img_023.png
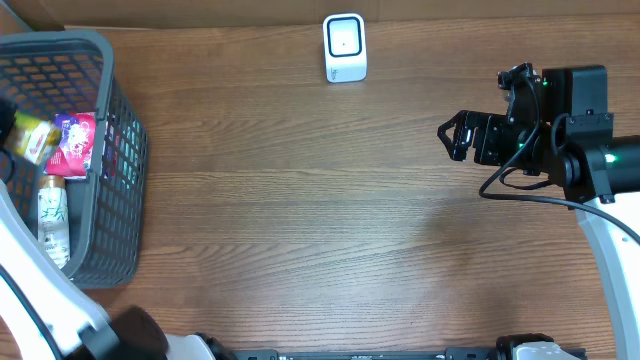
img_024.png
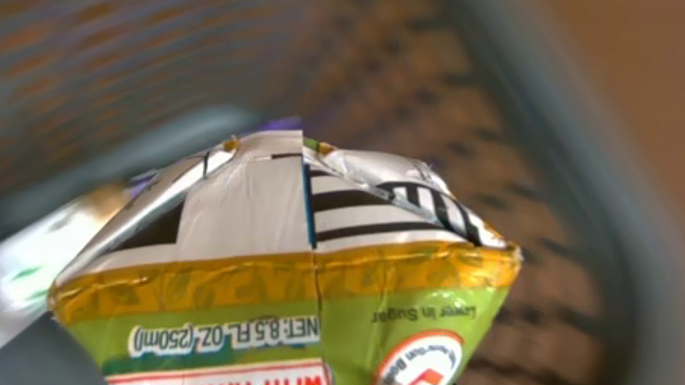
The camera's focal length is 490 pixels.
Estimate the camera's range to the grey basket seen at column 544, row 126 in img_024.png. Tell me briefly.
Close to 24.6 cm.
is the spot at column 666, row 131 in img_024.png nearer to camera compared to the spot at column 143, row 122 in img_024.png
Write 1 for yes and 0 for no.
0
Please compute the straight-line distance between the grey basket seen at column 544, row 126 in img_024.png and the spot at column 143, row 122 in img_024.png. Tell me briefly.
Just about 25.9 cm.
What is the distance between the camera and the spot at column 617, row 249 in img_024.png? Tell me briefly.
Looks like 24.5 cm.
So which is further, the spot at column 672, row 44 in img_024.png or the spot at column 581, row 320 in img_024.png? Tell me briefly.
The spot at column 672, row 44 in img_024.png, by depth.
